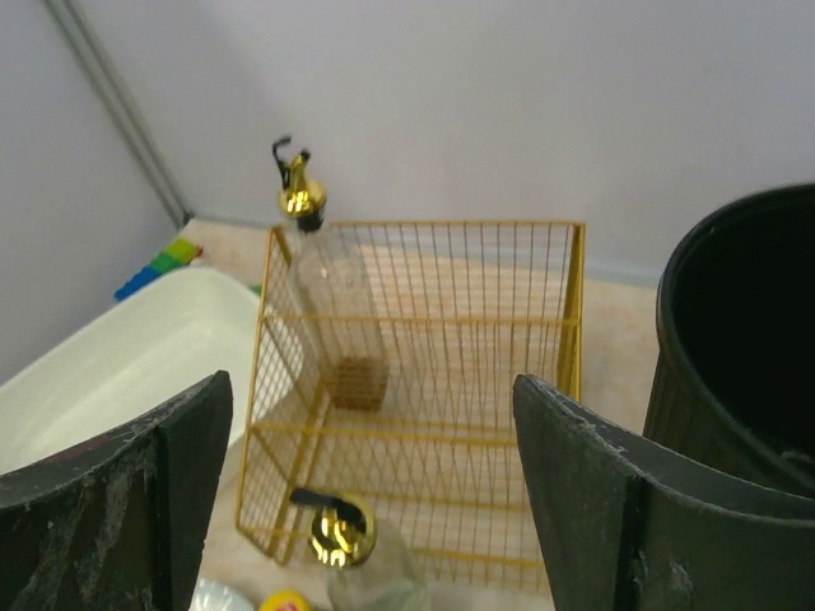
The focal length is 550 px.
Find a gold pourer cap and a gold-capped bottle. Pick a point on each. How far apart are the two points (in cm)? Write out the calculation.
Gold pourer cap: pixel (343, 522), depth ≈ 26.6 cm
Gold-capped bottle: pixel (327, 273), depth ≈ 43.2 cm
Offset across the image ≈ 13.4 cm
Depth offset = 43.2 - 26.6 = 16.6 cm
Distance = √(offset across the image² + depth offset²) = √(13.4² + 16.6²) = 21.3 cm
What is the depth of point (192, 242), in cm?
87.3
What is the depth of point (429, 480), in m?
0.551
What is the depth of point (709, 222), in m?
0.354
